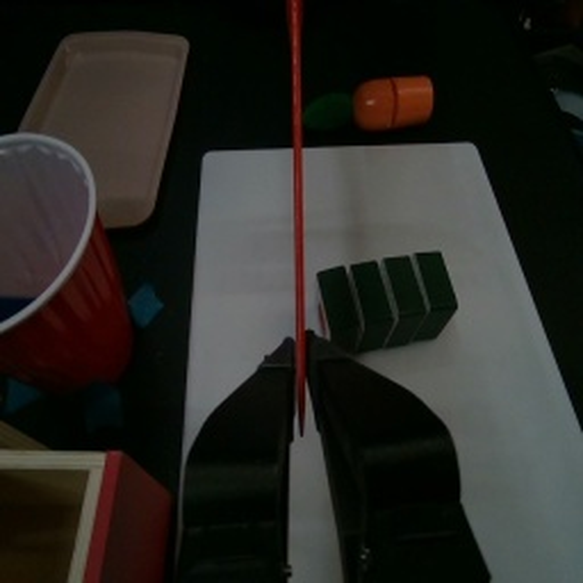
> is the camera less than 20 inches away from the surface at column 142, row 190
(yes/no)
yes
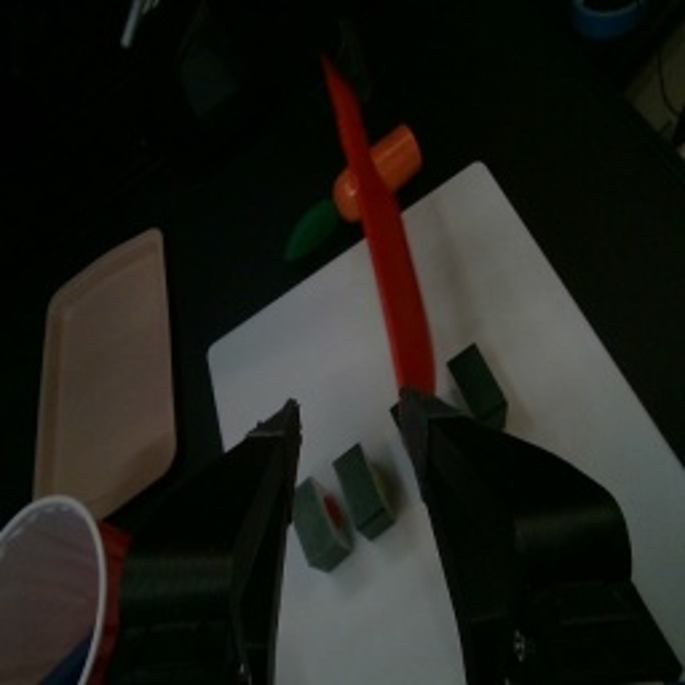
> is the camera less than 11 inches away from the surface at column 424, row 137
(yes/no)
no
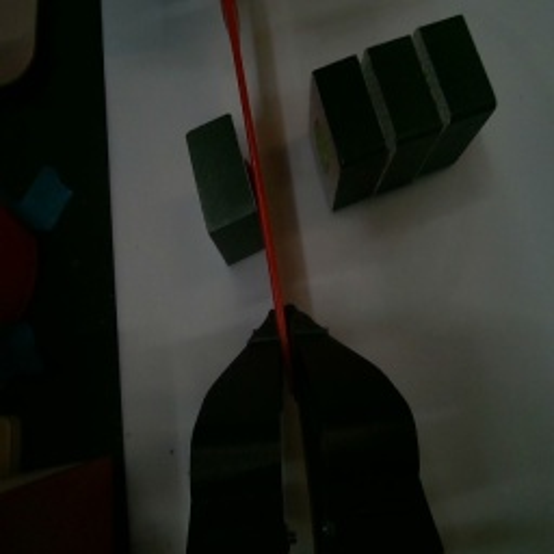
> is the camera less than 2.5 inches away from the surface at column 284, row 256
(yes/no)
no
